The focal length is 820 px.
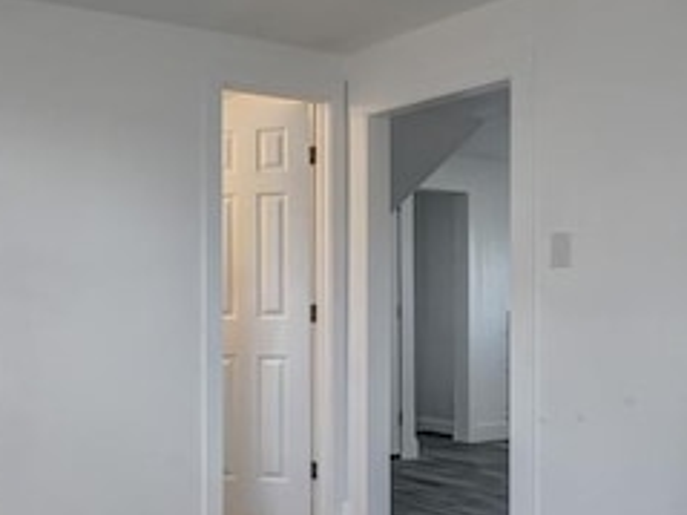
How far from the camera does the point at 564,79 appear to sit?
3439 millimetres

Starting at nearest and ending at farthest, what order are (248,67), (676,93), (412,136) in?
(676,93), (248,67), (412,136)

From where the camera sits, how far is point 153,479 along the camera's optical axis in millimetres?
3445

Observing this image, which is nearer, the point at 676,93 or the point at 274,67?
the point at 676,93

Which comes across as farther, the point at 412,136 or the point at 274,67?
the point at 412,136

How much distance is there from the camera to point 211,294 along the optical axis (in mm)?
3678

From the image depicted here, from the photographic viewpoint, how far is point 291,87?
13.3ft

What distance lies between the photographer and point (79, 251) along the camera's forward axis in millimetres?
3267

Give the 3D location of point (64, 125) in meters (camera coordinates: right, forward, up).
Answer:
(-1.15, 3.25, 0.55)

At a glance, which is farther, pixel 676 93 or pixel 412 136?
pixel 412 136

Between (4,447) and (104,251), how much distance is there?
0.92 meters

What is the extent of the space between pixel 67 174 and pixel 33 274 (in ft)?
1.47

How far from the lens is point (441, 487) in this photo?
5411mm

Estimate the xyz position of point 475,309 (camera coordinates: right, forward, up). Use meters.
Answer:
(1.03, 7.56, -0.46)

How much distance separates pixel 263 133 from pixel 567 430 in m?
2.02

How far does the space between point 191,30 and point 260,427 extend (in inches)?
77.5

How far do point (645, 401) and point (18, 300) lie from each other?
2285 millimetres

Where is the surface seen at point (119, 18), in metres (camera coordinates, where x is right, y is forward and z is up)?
(-0.96, 3.44, 1.02)

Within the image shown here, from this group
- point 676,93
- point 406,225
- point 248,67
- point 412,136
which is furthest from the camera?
point 406,225

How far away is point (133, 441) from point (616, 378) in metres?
1.84

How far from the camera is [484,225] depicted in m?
7.76

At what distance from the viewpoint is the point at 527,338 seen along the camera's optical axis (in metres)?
3.50

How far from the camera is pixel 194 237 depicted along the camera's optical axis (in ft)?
12.0
